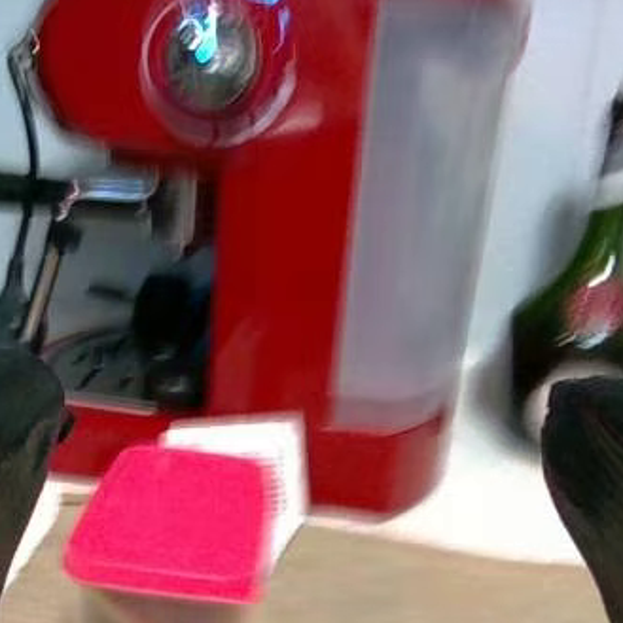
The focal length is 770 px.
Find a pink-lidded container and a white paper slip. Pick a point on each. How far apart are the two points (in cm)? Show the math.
Pink-lidded container: pixel (171, 538), depth ~ 24.9 cm
White paper slip: pixel (271, 440), depth ~ 40.1 cm
Offset across the image ~ 3.9 cm
Depth offset = 40.1 - 24.9 = 15.2 cm
Distance = sqrt(offset across the image**2 + depth offset**2) = sqrt(3.9**2 + 15.2**2) = 15.7 cm
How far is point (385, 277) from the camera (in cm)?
38.4
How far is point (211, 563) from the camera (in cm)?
23.7
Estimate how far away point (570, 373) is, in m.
0.479
